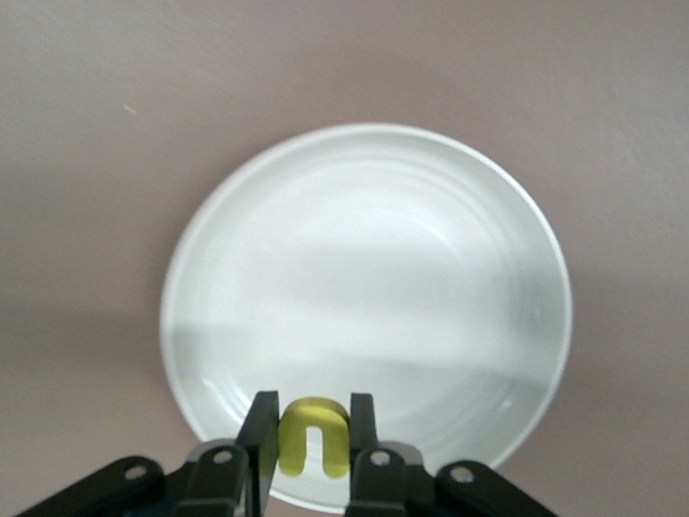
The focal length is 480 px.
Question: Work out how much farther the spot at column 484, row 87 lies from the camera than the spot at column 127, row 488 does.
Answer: ~13.1 cm

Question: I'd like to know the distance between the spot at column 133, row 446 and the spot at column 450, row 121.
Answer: ~24.1 cm

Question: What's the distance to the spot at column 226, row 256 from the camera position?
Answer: ~23.3 cm

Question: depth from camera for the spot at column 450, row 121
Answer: ~24.0 cm

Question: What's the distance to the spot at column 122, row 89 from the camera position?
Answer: ~22.7 cm

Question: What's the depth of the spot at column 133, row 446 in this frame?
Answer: ~26.4 cm

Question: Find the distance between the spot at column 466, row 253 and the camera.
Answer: ~24.5 cm

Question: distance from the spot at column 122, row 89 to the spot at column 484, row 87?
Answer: ~17.6 cm

